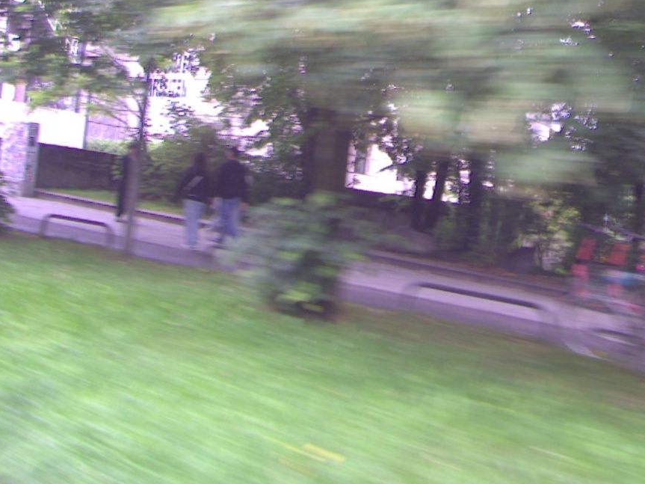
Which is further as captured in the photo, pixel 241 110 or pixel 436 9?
pixel 241 110

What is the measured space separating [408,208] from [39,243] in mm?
27605

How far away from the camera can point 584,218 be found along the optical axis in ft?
41.6

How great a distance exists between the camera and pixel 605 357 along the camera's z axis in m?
6.32

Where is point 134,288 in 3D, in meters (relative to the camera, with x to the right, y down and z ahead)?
(-1.87, 0.46, 8.23)

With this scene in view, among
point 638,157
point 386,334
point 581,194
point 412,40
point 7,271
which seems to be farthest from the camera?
point 581,194

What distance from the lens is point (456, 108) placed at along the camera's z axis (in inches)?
129

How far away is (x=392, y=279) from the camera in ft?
39.7

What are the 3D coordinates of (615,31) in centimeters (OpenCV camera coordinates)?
(145, -101, 346)

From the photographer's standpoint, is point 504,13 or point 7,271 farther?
point 7,271

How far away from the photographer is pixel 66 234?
14.3 metres

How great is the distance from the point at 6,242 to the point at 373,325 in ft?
21.0

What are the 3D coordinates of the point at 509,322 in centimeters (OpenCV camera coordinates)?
(220, 93, 852)

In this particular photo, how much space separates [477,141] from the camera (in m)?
3.05

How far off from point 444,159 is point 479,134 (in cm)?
21

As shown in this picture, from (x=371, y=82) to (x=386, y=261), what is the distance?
10069 mm

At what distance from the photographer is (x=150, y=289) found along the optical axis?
8251mm

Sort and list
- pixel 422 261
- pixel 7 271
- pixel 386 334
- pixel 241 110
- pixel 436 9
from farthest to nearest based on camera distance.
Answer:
pixel 241 110 > pixel 422 261 > pixel 7 271 > pixel 386 334 > pixel 436 9

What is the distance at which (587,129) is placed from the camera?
324 cm

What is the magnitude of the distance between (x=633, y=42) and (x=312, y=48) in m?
1.63

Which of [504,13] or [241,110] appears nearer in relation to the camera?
[504,13]

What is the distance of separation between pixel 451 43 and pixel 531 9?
0.57 metres

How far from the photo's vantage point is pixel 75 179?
24.9 m
